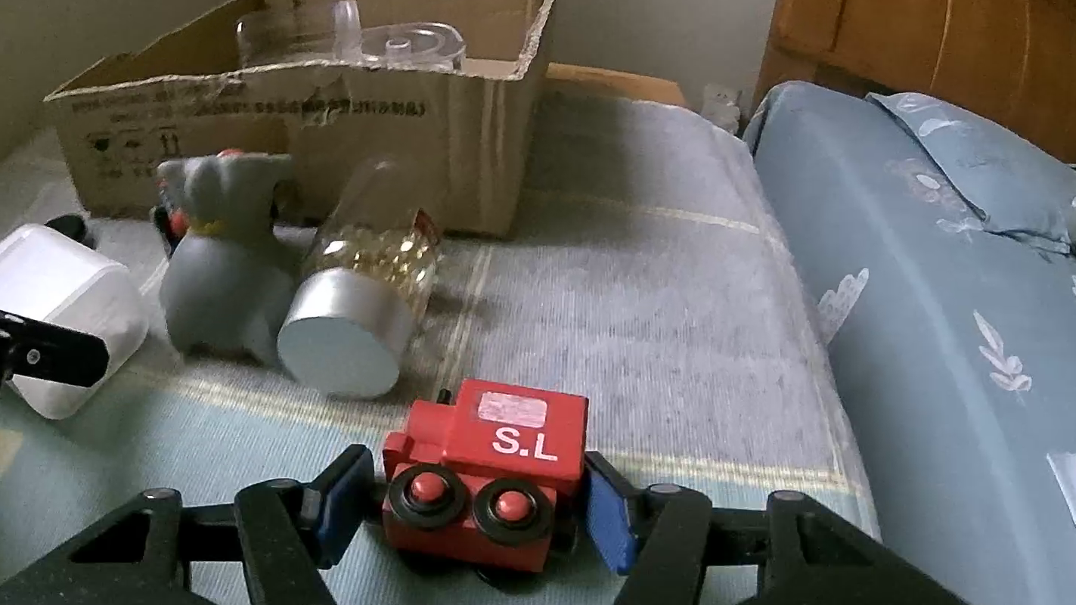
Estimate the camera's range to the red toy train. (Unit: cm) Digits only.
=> 12.4
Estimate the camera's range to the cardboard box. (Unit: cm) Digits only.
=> 21.0
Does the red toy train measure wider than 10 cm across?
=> No.
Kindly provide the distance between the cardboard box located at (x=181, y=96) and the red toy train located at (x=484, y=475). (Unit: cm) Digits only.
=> 20.8
